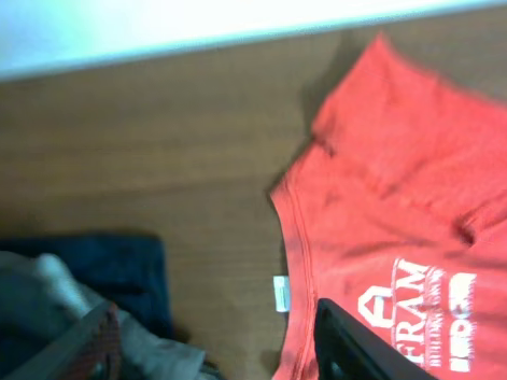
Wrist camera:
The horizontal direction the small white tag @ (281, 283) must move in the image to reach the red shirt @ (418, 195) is right.
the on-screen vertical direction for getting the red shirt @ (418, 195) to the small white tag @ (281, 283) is down
